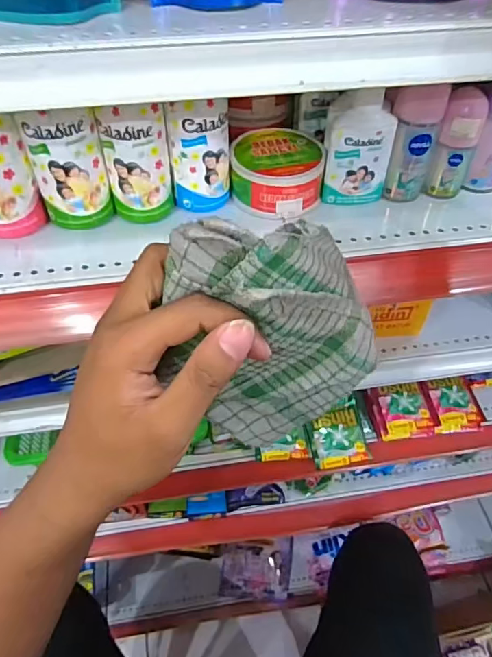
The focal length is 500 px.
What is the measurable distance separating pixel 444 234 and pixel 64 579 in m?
0.38

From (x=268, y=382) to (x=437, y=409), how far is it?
464 millimetres

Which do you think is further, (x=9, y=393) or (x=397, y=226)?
(x=9, y=393)

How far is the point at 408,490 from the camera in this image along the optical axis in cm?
82.7

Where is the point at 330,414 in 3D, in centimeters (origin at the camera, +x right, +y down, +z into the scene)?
(11.4, 11.6, 67.0)

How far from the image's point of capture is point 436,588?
3.862ft

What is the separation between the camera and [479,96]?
1.255 ft

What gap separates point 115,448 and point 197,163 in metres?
0.24

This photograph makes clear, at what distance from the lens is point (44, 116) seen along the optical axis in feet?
1.09

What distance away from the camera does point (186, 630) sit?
111.0 cm

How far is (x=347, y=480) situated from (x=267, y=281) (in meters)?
0.65

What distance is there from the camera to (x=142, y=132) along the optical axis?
354 mm

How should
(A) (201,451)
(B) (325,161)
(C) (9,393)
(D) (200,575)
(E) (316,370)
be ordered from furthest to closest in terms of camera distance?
(D) (200,575) > (A) (201,451) > (C) (9,393) > (B) (325,161) > (E) (316,370)

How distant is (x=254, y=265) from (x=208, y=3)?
18.6cm

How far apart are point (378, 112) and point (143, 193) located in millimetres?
191

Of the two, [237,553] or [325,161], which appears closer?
[325,161]

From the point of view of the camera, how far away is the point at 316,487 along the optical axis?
812 mm

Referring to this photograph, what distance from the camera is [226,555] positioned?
1089mm

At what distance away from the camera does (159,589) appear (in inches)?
41.90

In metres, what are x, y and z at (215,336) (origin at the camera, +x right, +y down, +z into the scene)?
(-0.015, 0.004, 0.242)

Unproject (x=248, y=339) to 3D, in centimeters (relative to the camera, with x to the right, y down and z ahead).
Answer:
(0.1, 0.5, 24.3)

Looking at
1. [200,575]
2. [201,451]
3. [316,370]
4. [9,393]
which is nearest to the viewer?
[316,370]

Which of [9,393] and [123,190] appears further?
[9,393]
